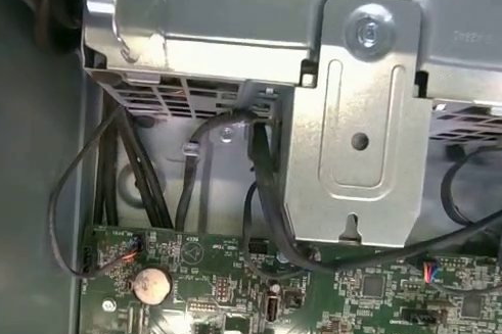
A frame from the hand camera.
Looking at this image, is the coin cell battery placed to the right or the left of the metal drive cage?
left

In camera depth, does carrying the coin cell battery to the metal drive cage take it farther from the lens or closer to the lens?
closer

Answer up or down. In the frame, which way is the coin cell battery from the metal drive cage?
down

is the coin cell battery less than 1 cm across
no

